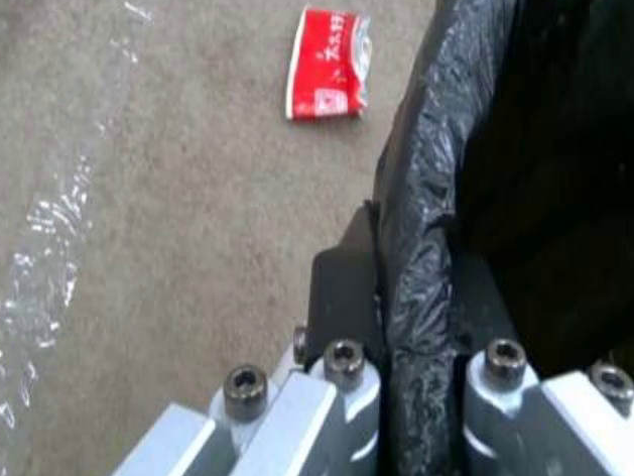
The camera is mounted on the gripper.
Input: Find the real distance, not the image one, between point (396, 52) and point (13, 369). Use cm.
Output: approximately 54.9 centimetres
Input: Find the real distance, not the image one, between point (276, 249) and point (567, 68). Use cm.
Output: approximately 36.8 centimetres
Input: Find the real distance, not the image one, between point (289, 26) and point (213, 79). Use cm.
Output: approximately 13.9 centimetres
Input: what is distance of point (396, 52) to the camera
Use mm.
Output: approximately 705 millimetres
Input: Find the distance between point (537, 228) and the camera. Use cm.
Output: approximately 19.0 centimetres
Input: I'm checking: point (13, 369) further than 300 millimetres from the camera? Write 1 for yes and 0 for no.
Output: 1
